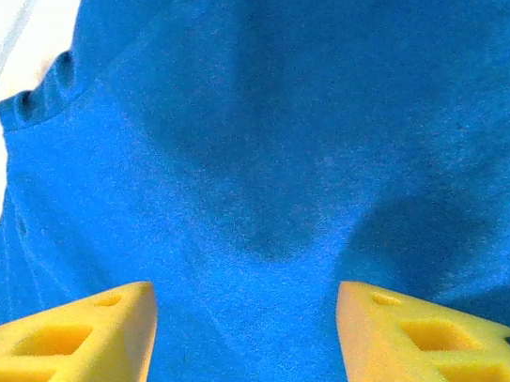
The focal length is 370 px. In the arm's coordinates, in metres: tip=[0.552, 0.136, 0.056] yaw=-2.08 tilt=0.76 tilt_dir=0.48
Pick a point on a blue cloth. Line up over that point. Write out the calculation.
Blue cloth: at (278, 116)
Spot straight below the gripper: (305, 266)
Gap right in the picture ≈ -0.011 m
Gap up in the picture ≈ 0.048 m
Picture right, in the arm's axes = (cos(yaw), sin(yaw)) = (cos(-2.08), sin(-2.08)) = (-0.487, -0.873)
Picture up, in the arm's axes = (-sin(yaw), cos(yaw)) = (0.873, -0.487)
Move = gap right · picture right + gap up · picture up = -0.011 · (-0.487, -0.873) + 0.048 · (0.873, -0.487) = (0.047, -0.014) m
Target = tip + move = (0.552, 0.136) + (0.047, -0.014) = (0.599, 0.122) m
Distance to move = √(0.047² + (-0.014)²) = 0.049 m
Lined up before the move (within 0.02 m)? 0.049 ≥ 0.02, so no
